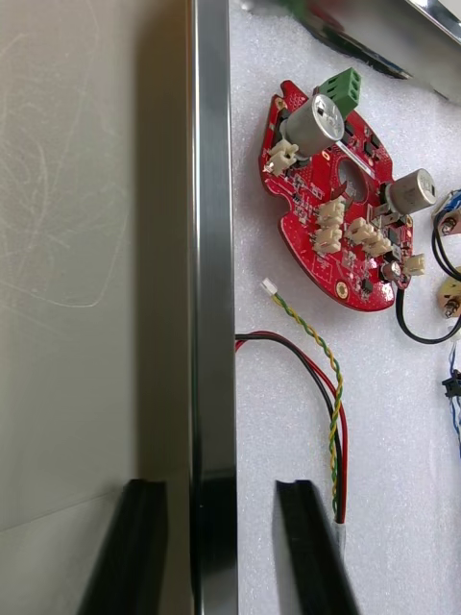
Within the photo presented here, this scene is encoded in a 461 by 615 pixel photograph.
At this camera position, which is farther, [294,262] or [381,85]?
[381,85]

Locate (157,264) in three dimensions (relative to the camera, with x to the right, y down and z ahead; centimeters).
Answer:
(-2.0, -1.3, 12.0)

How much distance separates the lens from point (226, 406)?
3.70 inches

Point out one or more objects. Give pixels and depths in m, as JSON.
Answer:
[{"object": "circuit board", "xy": [336, 221], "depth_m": 0.131}]

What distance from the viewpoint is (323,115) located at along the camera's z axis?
119 millimetres

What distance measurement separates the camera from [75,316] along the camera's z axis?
0.11m

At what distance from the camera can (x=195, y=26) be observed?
0.310 feet

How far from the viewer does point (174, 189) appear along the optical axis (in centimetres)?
12.4

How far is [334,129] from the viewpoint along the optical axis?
121 mm

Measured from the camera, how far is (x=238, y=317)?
5.13 inches

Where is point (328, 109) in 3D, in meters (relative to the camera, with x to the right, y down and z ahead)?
(0.034, -0.064, 0.121)

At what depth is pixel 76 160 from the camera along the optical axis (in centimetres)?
10.7

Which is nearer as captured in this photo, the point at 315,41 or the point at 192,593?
the point at 192,593

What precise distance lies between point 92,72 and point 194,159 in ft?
0.16

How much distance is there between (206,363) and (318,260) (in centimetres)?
6.1

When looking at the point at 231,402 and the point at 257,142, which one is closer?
the point at 231,402

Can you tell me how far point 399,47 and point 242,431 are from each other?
0.573 feet

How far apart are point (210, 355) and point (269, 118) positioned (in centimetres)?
8.9
